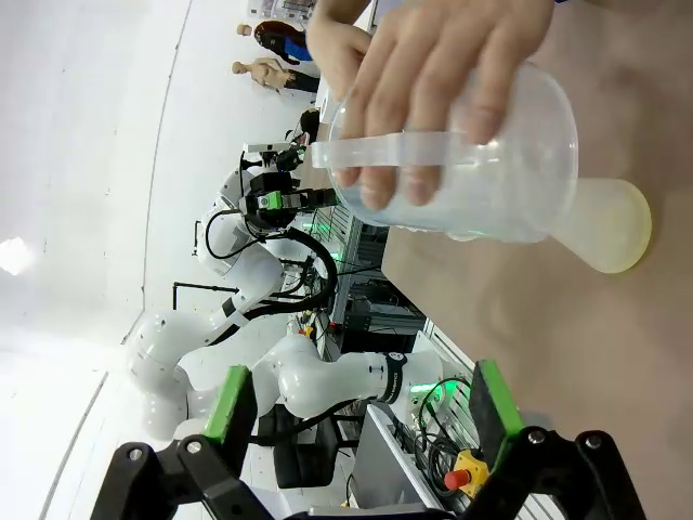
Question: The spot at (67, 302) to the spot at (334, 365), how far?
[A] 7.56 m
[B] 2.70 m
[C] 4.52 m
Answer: C

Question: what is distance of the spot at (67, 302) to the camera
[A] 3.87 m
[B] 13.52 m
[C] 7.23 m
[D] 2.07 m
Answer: A

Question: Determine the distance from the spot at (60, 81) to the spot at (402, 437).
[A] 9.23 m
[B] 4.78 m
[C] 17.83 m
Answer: B

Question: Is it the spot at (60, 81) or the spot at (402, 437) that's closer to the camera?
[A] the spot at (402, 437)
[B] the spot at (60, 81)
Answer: A

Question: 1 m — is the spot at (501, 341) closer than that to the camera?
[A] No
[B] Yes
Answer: B

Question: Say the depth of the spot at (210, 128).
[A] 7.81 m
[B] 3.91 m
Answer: B

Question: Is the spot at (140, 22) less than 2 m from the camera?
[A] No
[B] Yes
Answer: A

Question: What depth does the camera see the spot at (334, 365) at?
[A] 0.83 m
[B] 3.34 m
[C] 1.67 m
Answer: A

